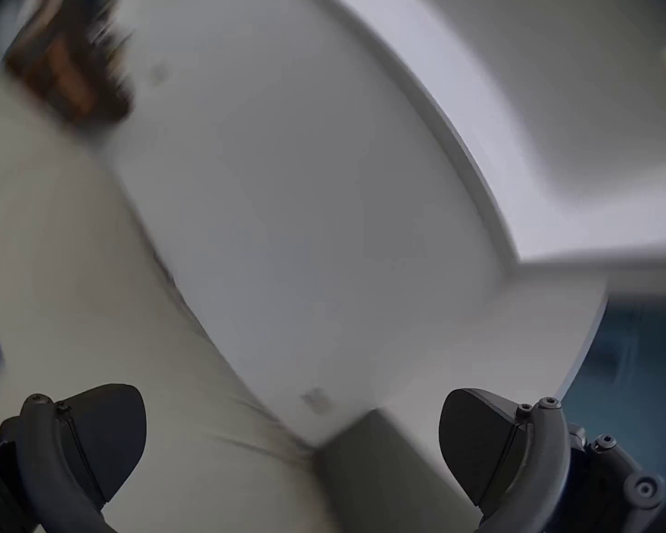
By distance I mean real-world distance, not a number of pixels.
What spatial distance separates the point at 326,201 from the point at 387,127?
0.702 meters

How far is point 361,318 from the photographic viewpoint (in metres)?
1.433

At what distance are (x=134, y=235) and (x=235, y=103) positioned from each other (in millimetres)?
961

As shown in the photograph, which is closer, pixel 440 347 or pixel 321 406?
pixel 321 406

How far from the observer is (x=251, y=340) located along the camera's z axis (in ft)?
4.172

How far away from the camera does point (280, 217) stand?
1336 millimetres

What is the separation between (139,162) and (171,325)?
3.191 feet

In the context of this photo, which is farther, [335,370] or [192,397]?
[335,370]

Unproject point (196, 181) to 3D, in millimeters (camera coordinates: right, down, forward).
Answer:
(-723, -462, 1220)

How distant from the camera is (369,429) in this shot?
1254mm

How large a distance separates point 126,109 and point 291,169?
1.088 meters

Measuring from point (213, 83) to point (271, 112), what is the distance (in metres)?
0.451

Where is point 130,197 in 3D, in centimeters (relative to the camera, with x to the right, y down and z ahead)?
(-110.7, -38.5, 111.1)

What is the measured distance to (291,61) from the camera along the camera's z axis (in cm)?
139.2

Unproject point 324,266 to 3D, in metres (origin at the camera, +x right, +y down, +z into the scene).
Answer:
(-0.044, 0.003, 1.389)

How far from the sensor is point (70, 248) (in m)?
0.484

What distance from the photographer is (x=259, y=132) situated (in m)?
1.321

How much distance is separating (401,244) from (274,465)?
1.312m

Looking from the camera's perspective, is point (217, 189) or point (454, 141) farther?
point (454, 141)

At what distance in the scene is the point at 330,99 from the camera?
144.9 centimetres

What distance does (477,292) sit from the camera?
1.674m
